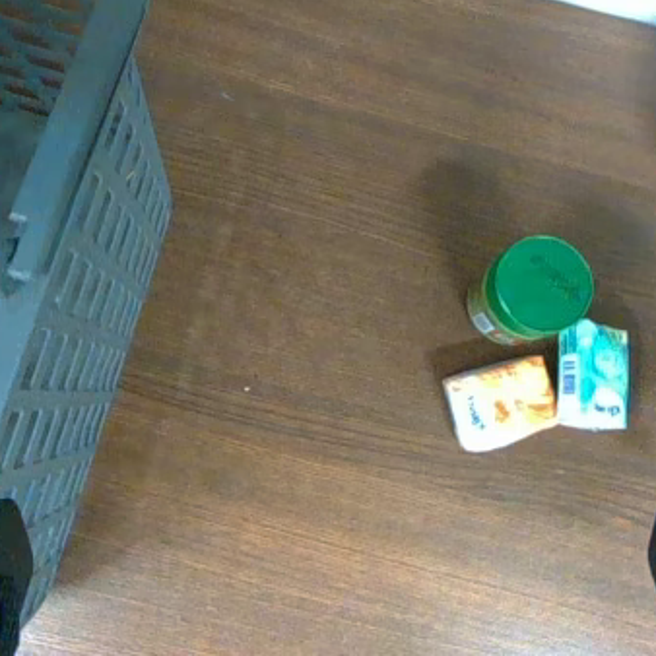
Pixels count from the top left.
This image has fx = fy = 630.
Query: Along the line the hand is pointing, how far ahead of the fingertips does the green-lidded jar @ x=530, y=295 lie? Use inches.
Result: 12.2in
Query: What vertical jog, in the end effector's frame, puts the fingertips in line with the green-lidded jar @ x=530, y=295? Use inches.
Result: down 4.1in
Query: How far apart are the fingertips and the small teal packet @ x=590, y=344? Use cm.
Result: 40.5cm
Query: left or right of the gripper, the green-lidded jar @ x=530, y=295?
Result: right
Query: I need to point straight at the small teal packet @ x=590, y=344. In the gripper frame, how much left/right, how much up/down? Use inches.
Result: right 7.0in; down 6.0in
